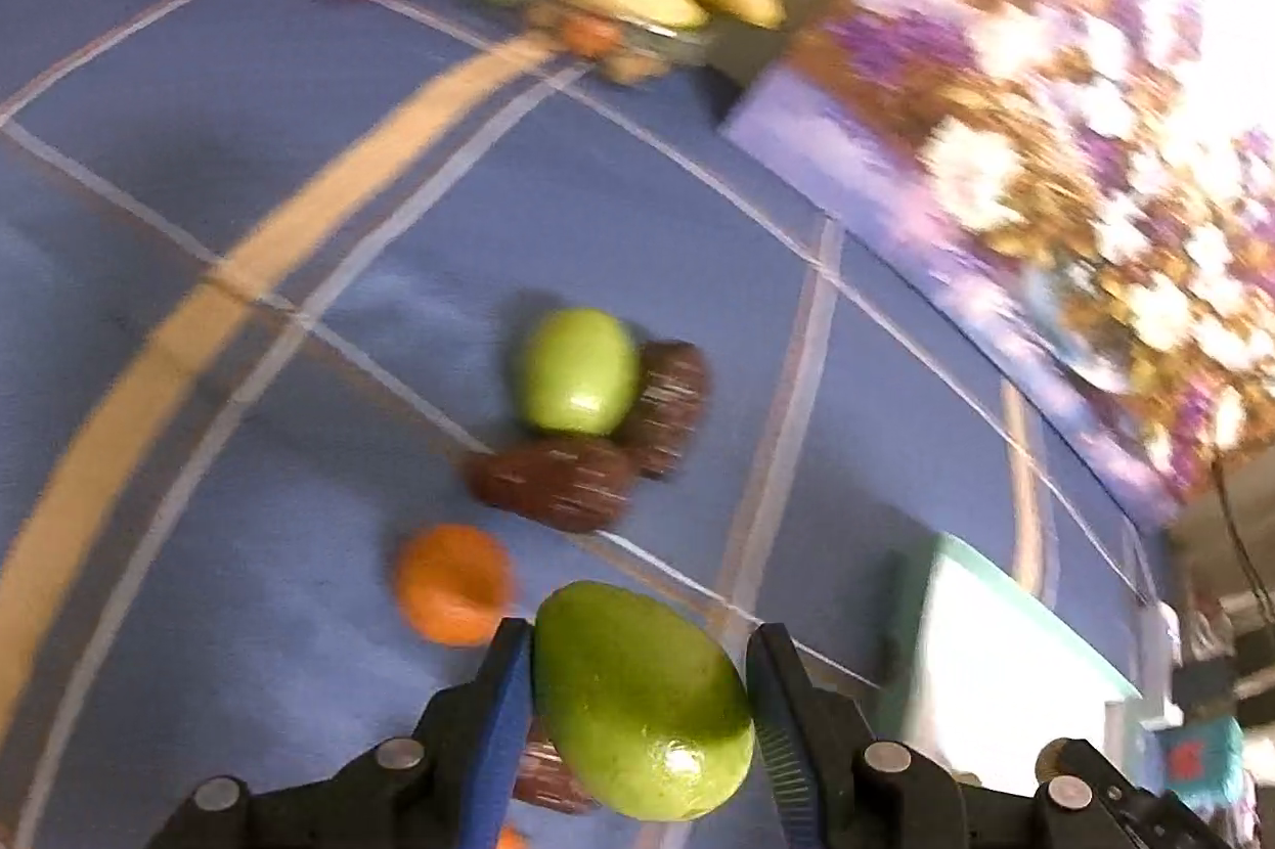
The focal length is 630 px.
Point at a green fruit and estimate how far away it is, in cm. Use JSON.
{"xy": [644, 708], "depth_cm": 10.1}
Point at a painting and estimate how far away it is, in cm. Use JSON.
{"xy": [1019, 103], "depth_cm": 30.5}
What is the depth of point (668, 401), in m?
0.235
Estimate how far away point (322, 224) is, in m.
0.219
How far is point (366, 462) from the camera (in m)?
0.197
